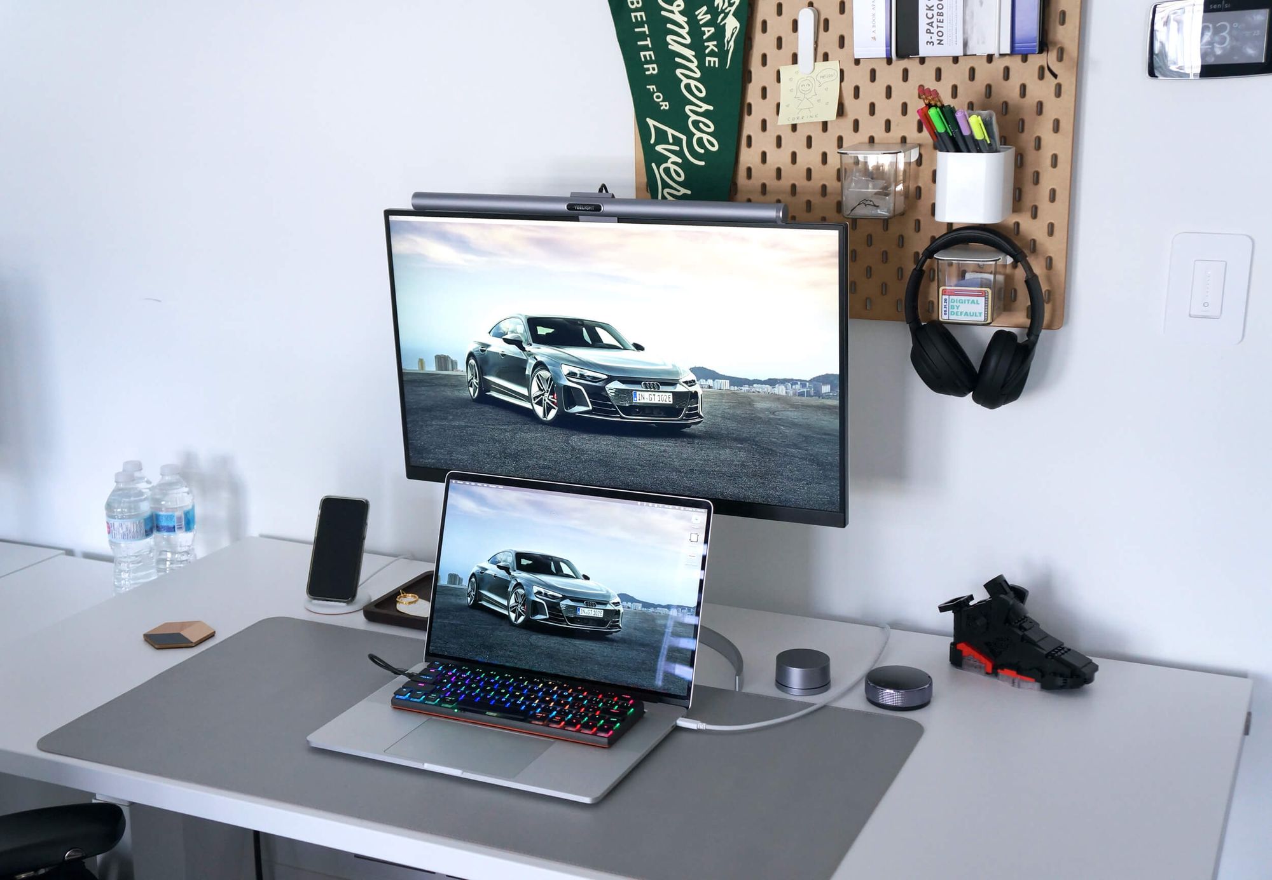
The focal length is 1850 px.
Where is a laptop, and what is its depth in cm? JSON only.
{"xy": [546, 637], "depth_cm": 211.9}
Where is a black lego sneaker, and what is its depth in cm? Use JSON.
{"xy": [1012, 642], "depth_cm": 211.5}
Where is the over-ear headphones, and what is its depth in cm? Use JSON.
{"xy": [947, 350], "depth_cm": 213.6}
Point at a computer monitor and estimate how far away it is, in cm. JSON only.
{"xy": [624, 355], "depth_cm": 216.7}
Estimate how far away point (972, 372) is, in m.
2.150
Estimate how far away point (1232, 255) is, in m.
2.057
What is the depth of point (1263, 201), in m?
2.036
